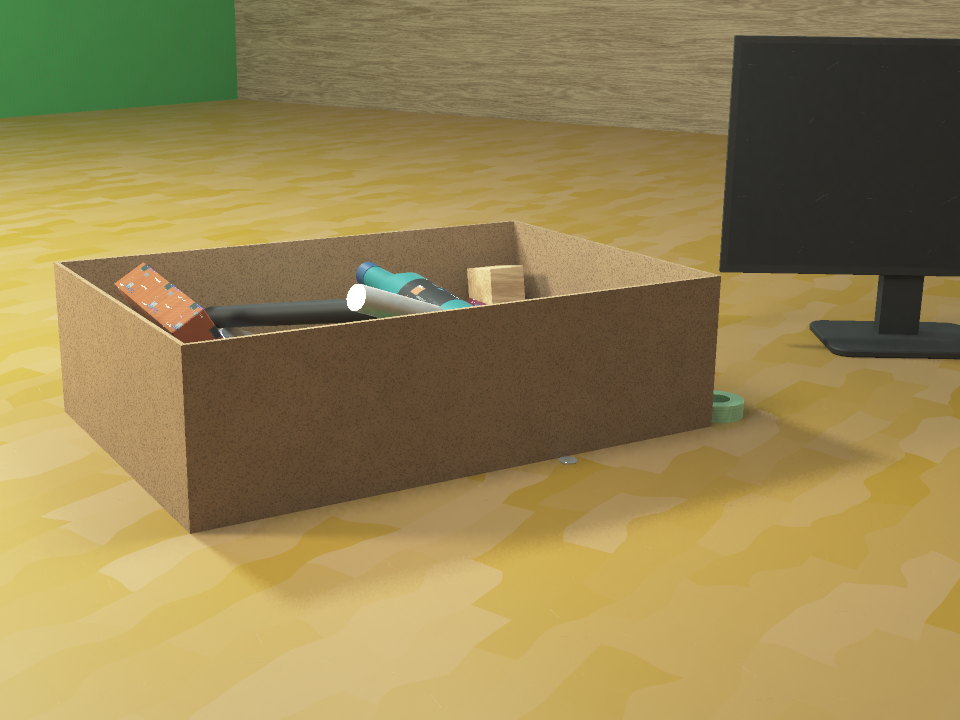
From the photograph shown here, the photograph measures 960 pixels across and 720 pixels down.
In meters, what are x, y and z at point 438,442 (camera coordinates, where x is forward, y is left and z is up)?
(1.260, 0.040, -0.079)

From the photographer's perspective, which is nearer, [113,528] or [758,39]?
[113,528]

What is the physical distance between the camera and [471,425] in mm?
1276

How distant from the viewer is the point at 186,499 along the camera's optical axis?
1.138 m

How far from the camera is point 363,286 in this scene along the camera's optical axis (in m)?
1.252

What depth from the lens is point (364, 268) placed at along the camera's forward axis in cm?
152.8

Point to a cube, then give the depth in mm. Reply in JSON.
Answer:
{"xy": [496, 283], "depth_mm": 1641}

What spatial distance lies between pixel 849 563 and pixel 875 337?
0.767 meters

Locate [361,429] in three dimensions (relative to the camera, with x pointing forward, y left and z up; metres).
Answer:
(1.211, 0.109, -0.064)

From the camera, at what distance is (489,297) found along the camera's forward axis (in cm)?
164.3

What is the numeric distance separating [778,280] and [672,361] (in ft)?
2.874

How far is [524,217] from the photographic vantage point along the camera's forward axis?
9.181 ft

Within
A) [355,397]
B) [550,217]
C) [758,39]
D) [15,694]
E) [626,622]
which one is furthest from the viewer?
[550,217]

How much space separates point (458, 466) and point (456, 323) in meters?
0.144

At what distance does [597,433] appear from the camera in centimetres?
136.5

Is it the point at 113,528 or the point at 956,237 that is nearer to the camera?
the point at 113,528

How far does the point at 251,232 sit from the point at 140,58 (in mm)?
2985

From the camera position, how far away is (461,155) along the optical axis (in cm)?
385.9
